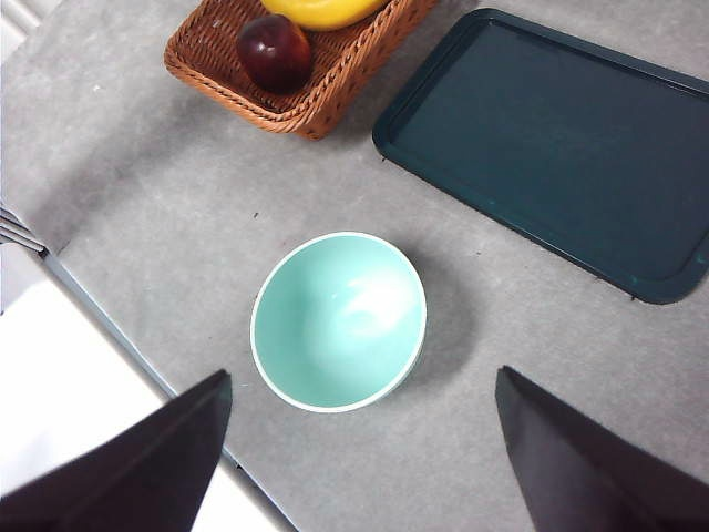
<question>Is the bowl located at (x=338, y=321) over to the left of my hand? Answer yes or no.</question>
<answer>yes</answer>
<question>right or left: which way should the tray located at (x=554, y=143) be moved, in this photo, to come into line with the gripper?</question>
<answer>left</answer>
<question>Is the basket located at (x=316, y=94) right or left of the gripper's fingertips from this viewpoint?</question>
<answer>left</answer>
